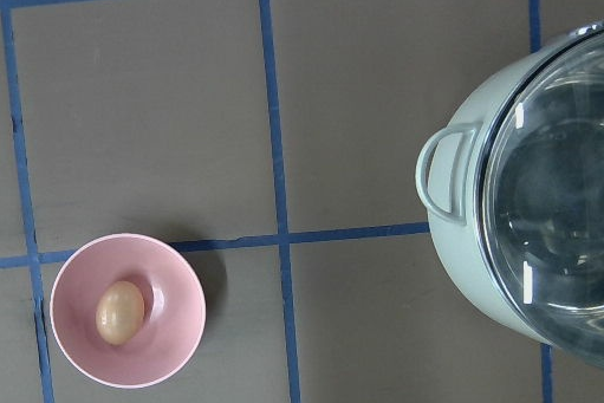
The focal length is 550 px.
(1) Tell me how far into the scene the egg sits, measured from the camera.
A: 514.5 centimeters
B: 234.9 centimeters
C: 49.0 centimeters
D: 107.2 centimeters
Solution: C
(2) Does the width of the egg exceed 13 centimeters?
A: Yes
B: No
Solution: B
